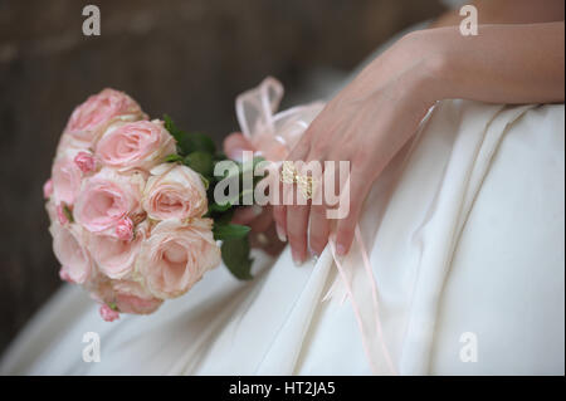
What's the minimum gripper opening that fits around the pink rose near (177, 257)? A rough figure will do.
A grasp on the pink rose near (177, 257) requires a jaw opening of about 3 in.
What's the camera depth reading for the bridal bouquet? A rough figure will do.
Looking through the camera, the bridal bouquet is about 24 in away.
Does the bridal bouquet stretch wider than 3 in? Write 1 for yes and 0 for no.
1
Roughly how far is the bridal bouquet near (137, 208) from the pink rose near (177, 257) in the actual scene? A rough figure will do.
As the crow flies, the bridal bouquet near (137, 208) to the pink rose near (177, 257) is 2 in.
